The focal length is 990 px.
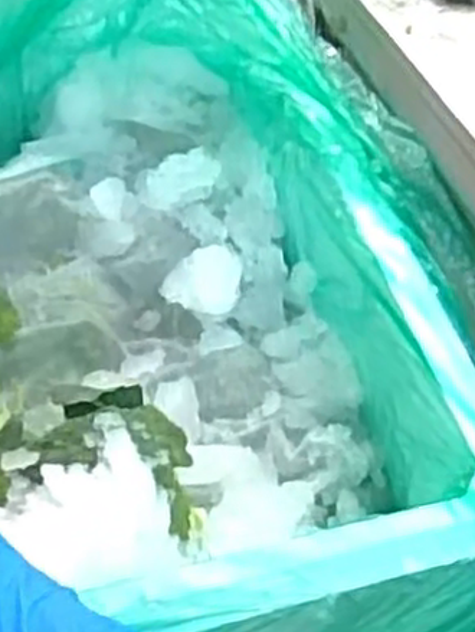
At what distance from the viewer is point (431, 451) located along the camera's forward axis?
1.798 feet

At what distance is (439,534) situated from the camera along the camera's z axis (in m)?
0.470

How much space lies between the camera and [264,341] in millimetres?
681

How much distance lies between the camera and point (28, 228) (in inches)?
30.25

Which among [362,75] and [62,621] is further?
[362,75]

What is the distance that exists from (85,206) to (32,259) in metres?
0.057

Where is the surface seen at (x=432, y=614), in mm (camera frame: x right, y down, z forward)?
(102, 156, 513)

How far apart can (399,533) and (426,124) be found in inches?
10.67

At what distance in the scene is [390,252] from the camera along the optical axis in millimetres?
568

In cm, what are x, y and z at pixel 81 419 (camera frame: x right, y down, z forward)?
(-8.7, 5.8, 56.3)

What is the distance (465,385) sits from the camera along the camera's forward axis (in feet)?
1.690

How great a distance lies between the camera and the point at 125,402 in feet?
1.919

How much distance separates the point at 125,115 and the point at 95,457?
0.366 meters

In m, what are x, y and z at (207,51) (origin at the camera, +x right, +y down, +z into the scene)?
(-0.020, -0.186, 0.694)

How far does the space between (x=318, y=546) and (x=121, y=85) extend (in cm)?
46.1

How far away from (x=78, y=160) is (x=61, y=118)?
44 millimetres

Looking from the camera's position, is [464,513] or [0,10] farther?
[0,10]

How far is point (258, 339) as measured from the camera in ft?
2.296

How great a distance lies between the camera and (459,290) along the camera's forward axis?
1.943 ft

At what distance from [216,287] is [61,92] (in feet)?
0.756

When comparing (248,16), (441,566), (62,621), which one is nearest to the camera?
(62,621)

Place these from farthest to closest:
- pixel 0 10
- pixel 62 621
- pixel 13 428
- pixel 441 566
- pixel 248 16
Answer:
pixel 0 10
pixel 248 16
pixel 13 428
pixel 441 566
pixel 62 621

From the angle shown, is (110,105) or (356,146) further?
(110,105)
